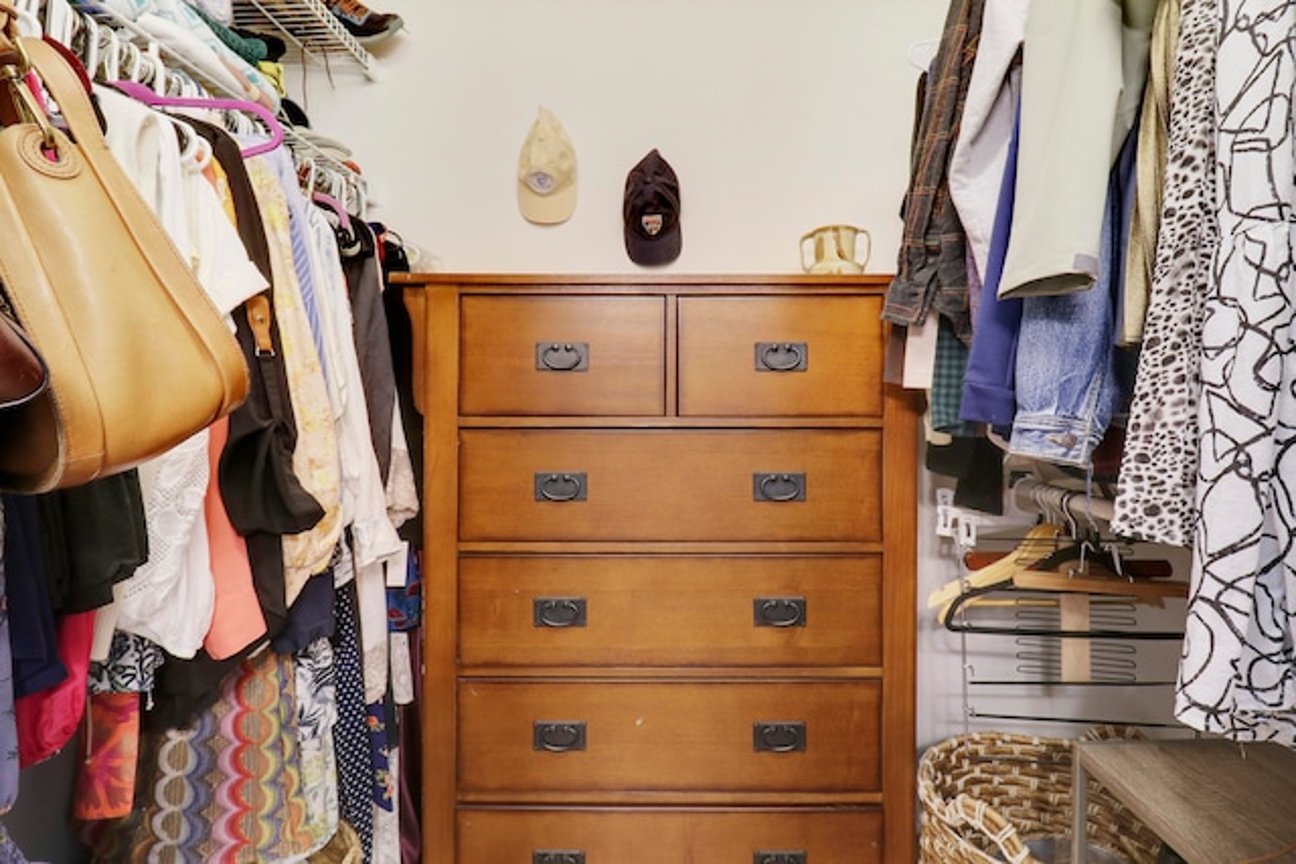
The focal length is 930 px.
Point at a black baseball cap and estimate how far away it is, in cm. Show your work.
Position in the image: (653, 211)
Endpoints: (653, 150), (653, 264)
Apparent size = 264 − 150 = 114 px
Real size ≈ 26.6 cm
Distance = focal length × real size ÷ apparent size = 930 × 26.6 ÷ 114 = 217.0 cm
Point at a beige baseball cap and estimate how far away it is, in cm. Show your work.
Position in the image: (547, 173)
Endpoints: (545, 108), (547, 223)
Apparent size = √((547 − 545)² + (223 − 108)²) = 115 px
Real size ≈ 27.2 cm
Distance = focal length × real size ÷ apparent size = 930 × 27.2 ÷ 115 = 220.0 cm
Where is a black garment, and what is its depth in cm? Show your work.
Position in the image: (262, 417)
Endpoints: (217, 126), (278, 632)
Apparent size = √((278 − 217)² + (632 − 126)²) = 510 px
Real size ≈ 71.2 cm
Distance = focal length × real size ÷ apparent size = 930 × 71.2 ÷ 510 = 129.8 cm
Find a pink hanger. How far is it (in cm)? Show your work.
Position in the image: (209, 104)
Endpoints: (112, 81), (282, 134)
Apparent size = √((282 − 112)² + (134 − 81)²) = 178 px
Real size ≈ 24.3 cm
Distance = focal length × real size ÷ apparent size = 930 × 24.3 ÷ 178 = 127.0 cm
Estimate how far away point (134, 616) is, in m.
1.156
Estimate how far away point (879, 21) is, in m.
2.234
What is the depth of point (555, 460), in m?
1.792
